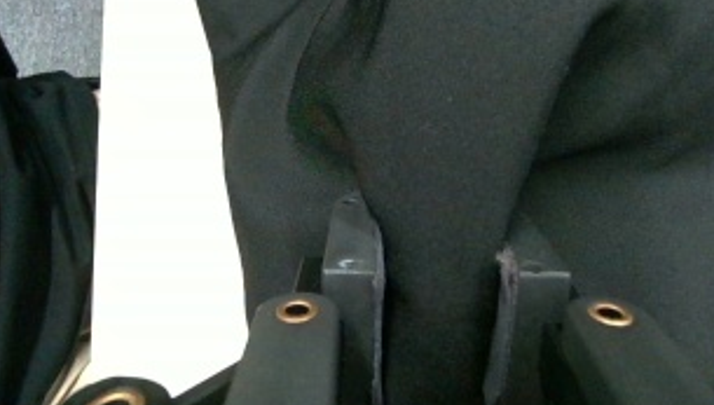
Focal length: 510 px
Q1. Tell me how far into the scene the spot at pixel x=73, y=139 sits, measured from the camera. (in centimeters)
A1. 41.0 centimeters.

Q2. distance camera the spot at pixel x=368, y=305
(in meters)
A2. 0.075 meters.

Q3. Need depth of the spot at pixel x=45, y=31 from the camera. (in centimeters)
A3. 106.7 centimeters.

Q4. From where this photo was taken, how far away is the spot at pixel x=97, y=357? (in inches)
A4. 11.1 inches.

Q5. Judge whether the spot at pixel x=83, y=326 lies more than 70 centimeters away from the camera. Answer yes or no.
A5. No.

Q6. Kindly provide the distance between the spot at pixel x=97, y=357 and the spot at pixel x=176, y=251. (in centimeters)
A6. 6.9 centimeters.

